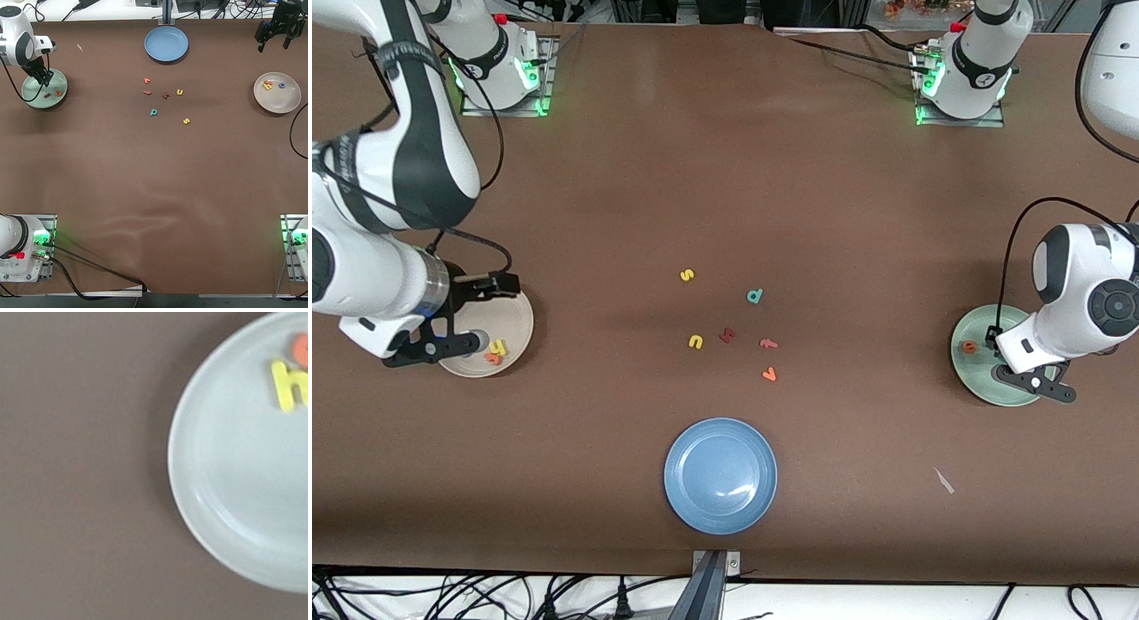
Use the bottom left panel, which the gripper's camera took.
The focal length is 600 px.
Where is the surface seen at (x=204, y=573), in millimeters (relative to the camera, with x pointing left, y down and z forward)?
(-37, 79, 447)

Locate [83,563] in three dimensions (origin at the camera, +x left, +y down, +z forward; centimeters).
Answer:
(5.2, 7.2, 45.1)

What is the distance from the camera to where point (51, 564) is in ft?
1.489

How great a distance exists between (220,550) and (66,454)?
12.5cm

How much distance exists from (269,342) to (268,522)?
0.420 ft

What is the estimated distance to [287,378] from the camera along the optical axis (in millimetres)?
374

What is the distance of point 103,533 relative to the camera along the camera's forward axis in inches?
17.30

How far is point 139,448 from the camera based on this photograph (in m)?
0.411

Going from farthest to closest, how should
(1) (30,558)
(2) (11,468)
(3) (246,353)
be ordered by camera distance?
(1) (30,558) > (2) (11,468) > (3) (246,353)

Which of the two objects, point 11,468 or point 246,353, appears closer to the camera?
point 246,353

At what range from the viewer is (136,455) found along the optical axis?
413 mm

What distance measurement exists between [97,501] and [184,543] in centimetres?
7.0

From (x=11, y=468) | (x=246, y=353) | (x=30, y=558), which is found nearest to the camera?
(x=246, y=353)

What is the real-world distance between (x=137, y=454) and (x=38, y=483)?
0.247ft

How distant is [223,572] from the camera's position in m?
0.445

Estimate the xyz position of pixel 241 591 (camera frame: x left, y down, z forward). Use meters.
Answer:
(-0.065, 0.093, 0.450)

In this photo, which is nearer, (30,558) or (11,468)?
(11,468)

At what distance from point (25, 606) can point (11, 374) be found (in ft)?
0.606

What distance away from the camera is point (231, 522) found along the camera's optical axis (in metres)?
0.418

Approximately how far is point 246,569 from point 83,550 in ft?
0.392

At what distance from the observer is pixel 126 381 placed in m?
0.392

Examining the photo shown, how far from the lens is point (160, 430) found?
405 millimetres
